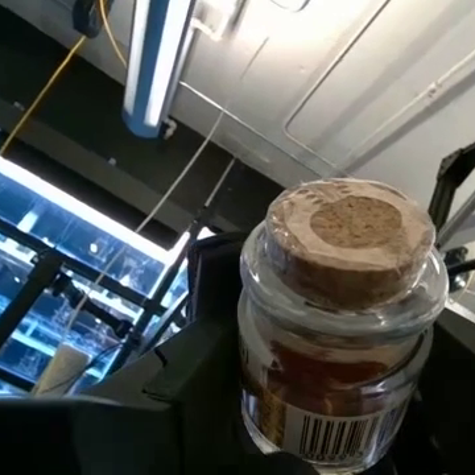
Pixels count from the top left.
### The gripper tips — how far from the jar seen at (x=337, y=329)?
1.5 in

